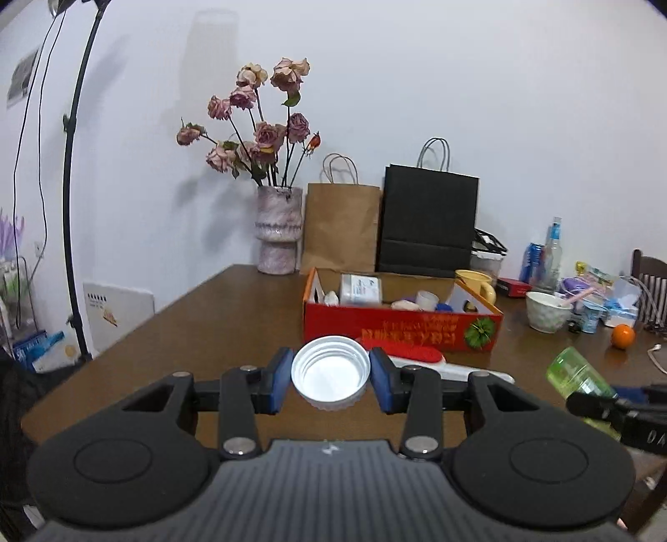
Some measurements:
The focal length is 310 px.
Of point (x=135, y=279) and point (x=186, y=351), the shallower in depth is point (x=186, y=351).
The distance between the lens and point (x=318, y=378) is 14 cm.
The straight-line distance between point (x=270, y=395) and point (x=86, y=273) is 140 cm.
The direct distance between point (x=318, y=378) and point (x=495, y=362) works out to 42 cm.
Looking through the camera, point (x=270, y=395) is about 10 cm away.
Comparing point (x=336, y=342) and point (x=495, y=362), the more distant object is point (x=495, y=362).
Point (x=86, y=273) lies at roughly 104 cm from the camera.
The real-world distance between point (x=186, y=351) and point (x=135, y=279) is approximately 82 cm.
